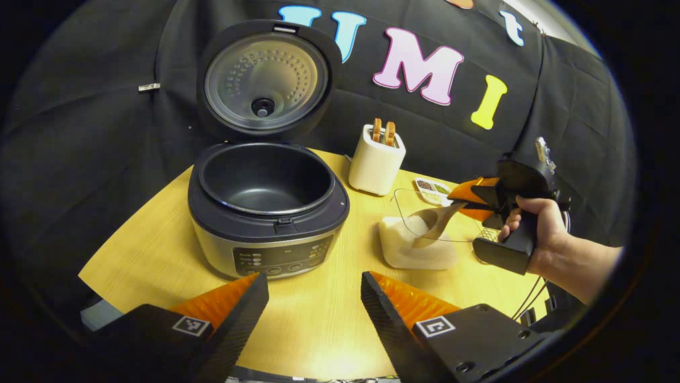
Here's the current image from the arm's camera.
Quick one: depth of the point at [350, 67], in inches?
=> 25.4 in
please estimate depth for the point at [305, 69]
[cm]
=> 28.9 cm
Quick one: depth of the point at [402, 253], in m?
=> 0.382 m
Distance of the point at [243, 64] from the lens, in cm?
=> 24.5 cm
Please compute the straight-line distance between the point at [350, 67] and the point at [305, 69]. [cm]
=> 46.2 cm
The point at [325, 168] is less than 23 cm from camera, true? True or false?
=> false
